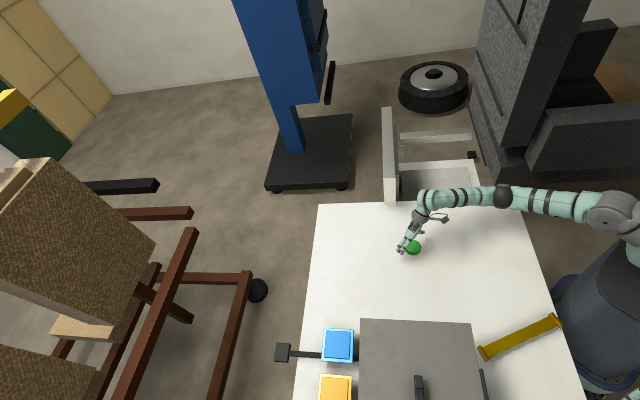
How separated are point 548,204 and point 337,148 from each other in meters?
1.787

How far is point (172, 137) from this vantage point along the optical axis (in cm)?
348.4

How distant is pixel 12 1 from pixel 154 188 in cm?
369.4

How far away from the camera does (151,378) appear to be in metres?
1.893

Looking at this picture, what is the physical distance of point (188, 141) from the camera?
11.066 feet

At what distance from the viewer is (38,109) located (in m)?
3.484

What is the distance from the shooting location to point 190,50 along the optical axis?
3.787 m

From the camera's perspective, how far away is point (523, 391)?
0.894 metres

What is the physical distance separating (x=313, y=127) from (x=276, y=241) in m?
1.160

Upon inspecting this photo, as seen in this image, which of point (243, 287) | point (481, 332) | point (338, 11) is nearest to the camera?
point (481, 332)

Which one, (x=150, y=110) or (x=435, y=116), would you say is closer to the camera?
(x=435, y=116)

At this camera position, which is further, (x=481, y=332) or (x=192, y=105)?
(x=192, y=105)

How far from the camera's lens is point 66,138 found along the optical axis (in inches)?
151.01

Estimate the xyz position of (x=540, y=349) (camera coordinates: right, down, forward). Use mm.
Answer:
(682, 462, 948)

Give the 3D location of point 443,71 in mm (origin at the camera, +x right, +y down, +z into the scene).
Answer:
(1136, -1182, 2819)

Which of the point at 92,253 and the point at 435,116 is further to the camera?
the point at 435,116

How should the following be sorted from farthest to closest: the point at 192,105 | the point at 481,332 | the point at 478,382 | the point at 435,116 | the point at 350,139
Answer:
the point at 192,105
the point at 435,116
the point at 350,139
the point at 481,332
the point at 478,382

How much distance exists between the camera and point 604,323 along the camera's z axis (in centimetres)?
106.9

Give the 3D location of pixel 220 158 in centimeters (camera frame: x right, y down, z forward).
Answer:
(-100.0, -41.7, 308.1)

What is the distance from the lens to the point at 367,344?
2.790ft

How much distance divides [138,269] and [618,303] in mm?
1737

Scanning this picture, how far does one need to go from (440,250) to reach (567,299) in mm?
573

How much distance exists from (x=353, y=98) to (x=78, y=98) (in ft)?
11.570
